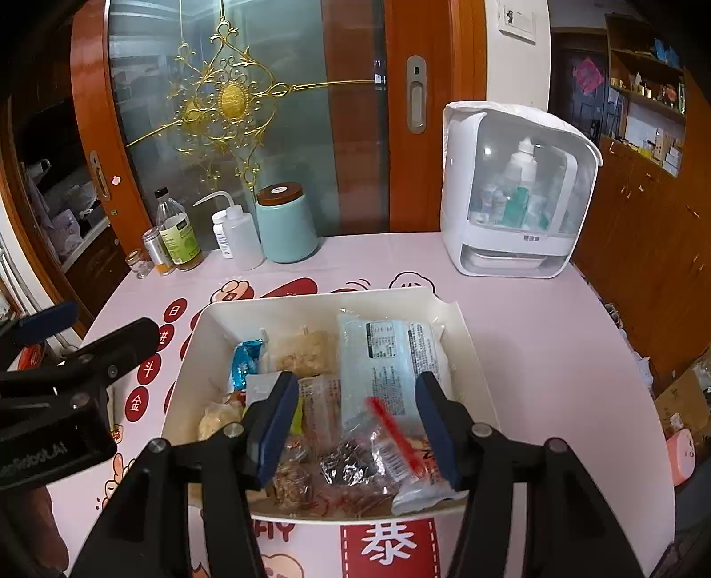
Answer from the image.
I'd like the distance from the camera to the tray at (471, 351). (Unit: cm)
25.0 cm

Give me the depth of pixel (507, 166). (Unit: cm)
33.1 cm

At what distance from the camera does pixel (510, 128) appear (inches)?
11.6 in

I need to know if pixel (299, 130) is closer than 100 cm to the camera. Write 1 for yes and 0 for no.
1

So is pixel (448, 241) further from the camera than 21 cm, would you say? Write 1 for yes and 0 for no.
1

